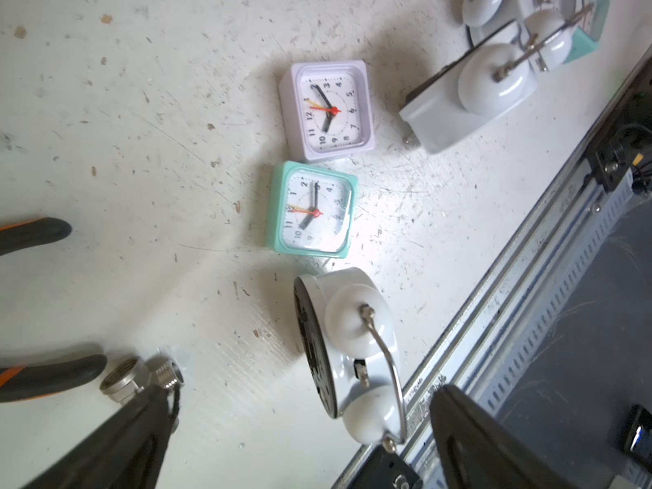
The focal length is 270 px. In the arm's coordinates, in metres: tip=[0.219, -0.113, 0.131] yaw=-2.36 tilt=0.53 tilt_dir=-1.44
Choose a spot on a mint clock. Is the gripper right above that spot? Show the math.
Mint clock: pixel (313, 194)
Spot straight below the gripper: (249, 305)
Gap right in the image ≈ 0.041 m
Gap up in the image ≈ 0.077 m
Image right, in the arm's axes = (cos(yaw), sin(yaw)) = (cos(-2.36), sin(-2.36)) = (-0.710, -0.704)
Image up, in the arm's axes = (-sin(yaw), cos(yaw)) = (0.704, -0.710)
Move = gap right * image right + gap up * image up = 0.041 * (-0.710, -0.704) + 0.077 * (0.704, -0.710) = (0.025, -0.084) m
Goal = tip + move = (0.219, -0.113) + (0.025, -0.084) = (0.244, -0.197) m
Distance to move = sqrt(0.025^2 + (-0.084)^2) = 0.088 m
Lined up (within 0.02 m)? 0.088 >= 0.02, so no
